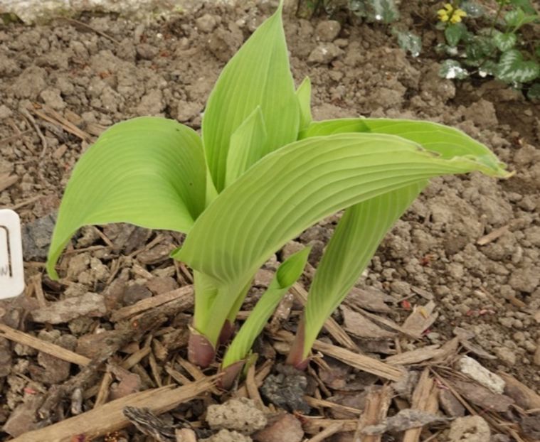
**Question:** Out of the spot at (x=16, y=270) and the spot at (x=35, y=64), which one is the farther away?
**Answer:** spot at (x=35, y=64)

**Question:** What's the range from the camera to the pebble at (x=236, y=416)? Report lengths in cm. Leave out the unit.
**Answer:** 55.7

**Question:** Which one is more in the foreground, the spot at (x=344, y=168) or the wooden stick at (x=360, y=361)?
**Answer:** spot at (x=344, y=168)

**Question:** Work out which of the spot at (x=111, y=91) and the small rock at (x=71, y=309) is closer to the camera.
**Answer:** small rock at (x=71, y=309)

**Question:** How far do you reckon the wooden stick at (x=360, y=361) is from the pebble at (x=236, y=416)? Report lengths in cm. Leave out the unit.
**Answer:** 9.6

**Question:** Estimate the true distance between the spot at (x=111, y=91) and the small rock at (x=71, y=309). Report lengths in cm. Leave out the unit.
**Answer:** 21.7

